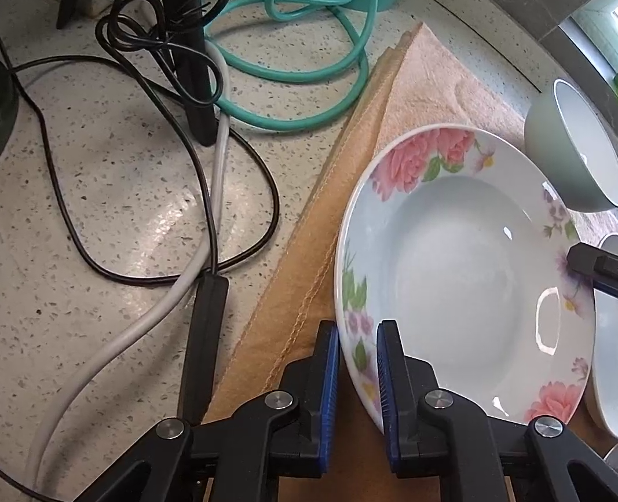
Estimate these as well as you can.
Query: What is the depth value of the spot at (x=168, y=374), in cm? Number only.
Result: 15.3
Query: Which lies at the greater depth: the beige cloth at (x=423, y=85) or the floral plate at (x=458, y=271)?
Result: beige cloth
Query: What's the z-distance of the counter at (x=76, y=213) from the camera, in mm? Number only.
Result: 155
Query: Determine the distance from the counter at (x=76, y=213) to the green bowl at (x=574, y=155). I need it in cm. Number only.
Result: 29.1
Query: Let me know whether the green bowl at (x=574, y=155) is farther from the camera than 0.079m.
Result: Yes.
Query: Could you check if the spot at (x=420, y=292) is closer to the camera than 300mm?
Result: Yes.
